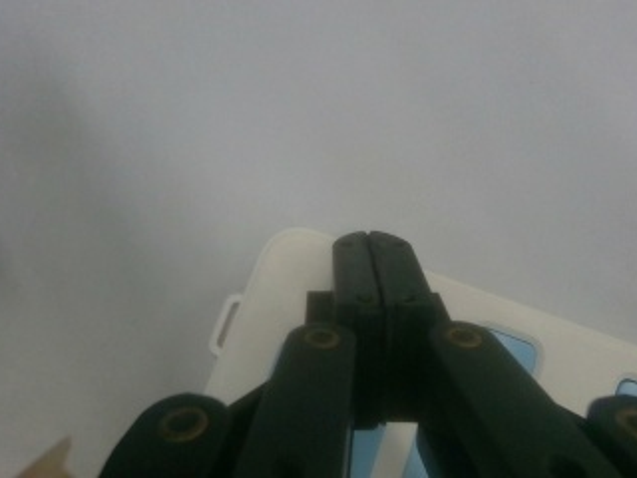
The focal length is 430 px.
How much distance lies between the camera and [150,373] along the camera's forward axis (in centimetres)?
14.8

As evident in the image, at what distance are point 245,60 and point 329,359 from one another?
0.14 meters

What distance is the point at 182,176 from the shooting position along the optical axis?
16.1 centimetres

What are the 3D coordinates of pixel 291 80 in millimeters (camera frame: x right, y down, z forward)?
(-10, -62, 168)

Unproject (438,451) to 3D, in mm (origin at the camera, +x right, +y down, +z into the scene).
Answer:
(19, 34, 68)

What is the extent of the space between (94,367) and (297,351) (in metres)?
0.11

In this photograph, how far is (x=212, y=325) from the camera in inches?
5.94

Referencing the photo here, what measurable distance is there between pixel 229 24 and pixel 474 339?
157 millimetres

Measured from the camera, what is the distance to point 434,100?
0.17 meters

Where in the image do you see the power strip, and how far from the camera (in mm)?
(271, 299), 124 mm

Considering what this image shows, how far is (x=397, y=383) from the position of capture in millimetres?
80

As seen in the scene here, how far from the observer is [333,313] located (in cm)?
8.1

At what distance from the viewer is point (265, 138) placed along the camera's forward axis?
0.538 ft

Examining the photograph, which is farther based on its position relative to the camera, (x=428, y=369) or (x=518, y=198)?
(x=518, y=198)

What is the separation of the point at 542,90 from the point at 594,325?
0.302 ft

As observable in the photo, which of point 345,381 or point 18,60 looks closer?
point 345,381

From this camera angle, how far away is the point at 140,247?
0.511 ft

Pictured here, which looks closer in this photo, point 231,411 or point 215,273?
point 231,411
